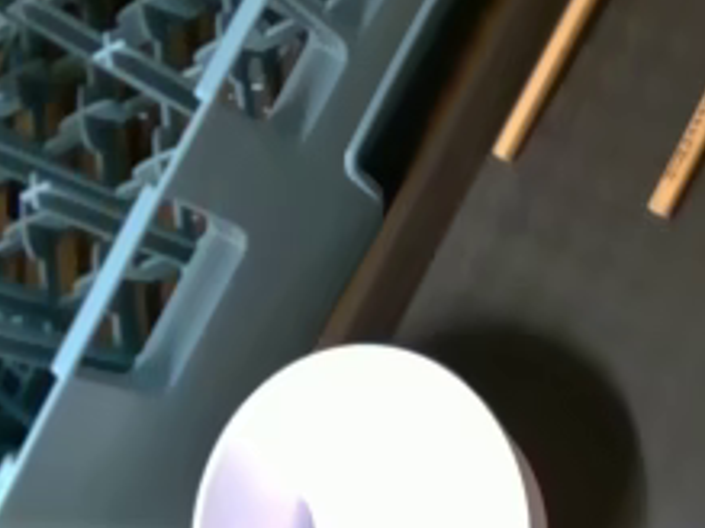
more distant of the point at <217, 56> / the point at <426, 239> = the point at <426, 239>
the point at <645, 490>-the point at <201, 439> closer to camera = the point at <645, 490>
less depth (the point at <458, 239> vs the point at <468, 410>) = the point at <468, 410>
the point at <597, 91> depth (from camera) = 35.8 centimetres
